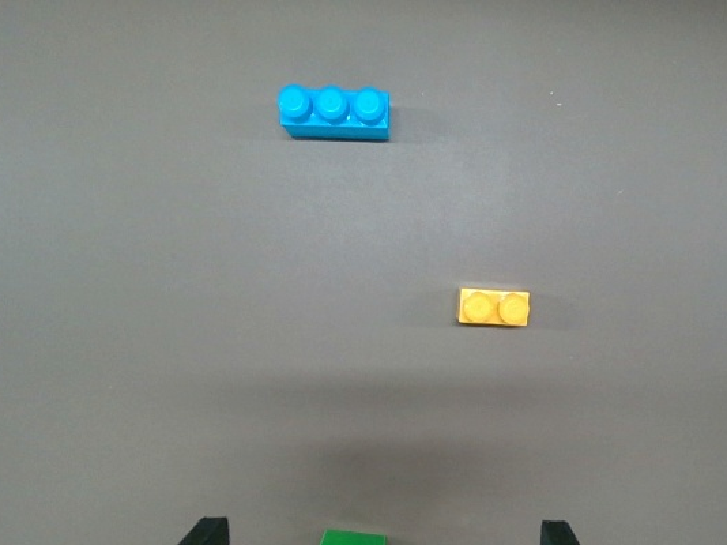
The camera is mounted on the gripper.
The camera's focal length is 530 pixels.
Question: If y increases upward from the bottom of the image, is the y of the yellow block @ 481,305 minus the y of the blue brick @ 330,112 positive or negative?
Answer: negative

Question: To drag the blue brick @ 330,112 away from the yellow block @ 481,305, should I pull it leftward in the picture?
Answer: yes

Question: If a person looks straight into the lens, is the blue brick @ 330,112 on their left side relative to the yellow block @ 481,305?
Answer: no

